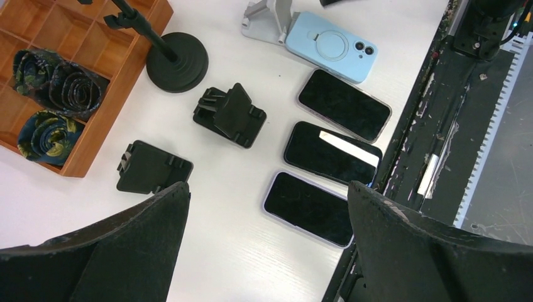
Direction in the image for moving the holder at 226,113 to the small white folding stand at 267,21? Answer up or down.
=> Up
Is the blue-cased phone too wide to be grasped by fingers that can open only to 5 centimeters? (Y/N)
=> Y
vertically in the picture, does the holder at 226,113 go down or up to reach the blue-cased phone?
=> Up
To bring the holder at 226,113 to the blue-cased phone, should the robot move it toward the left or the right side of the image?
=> Right
